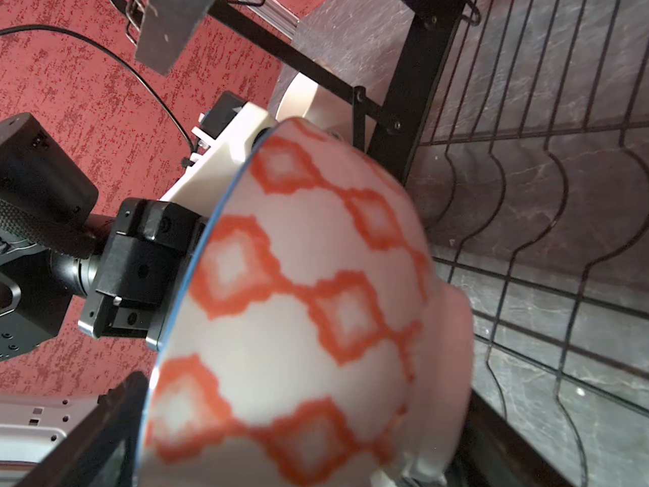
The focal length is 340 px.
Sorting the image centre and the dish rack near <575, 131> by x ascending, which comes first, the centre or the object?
the centre
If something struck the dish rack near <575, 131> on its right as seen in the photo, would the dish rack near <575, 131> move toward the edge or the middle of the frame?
the middle
